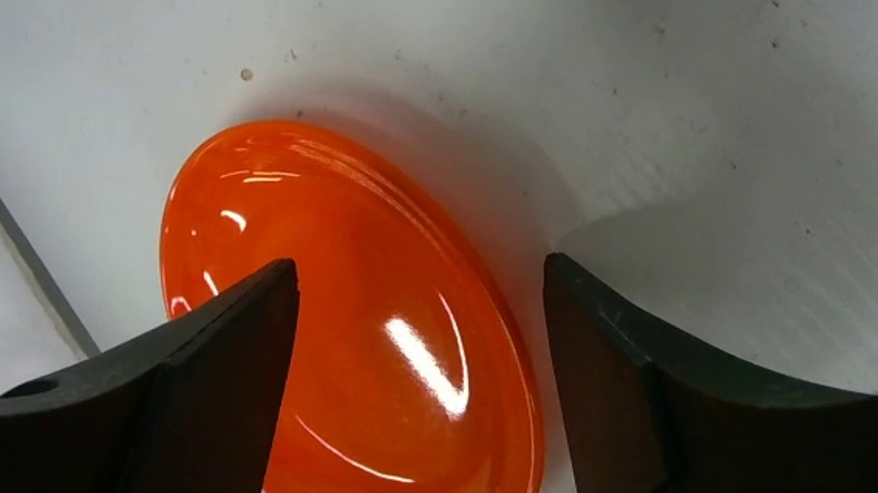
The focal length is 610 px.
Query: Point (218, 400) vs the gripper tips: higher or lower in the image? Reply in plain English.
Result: In the image, point (218, 400) appears lower than the gripper tips.
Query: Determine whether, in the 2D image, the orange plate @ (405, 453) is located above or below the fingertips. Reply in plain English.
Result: In the 2D image, the orange plate @ (405, 453) is below the fingertips.
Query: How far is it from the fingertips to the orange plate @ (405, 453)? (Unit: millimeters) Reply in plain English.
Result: From the fingertips, the distance to the orange plate @ (405, 453) comes to 73 mm.
